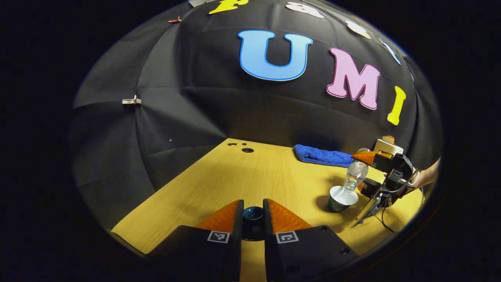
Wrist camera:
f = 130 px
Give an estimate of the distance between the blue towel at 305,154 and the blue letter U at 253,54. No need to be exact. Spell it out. Five hundred fifty-seven millimetres
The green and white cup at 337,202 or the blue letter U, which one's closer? The green and white cup
